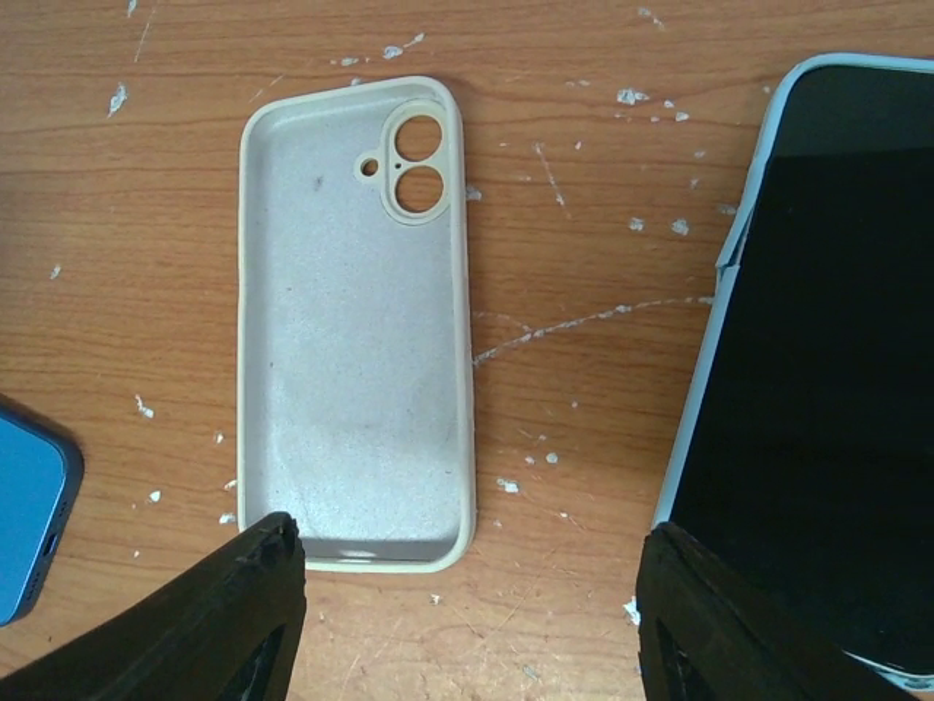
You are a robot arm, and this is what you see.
gripper tip distance to the pale whitish phone case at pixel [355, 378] ... 9.8 centimetres
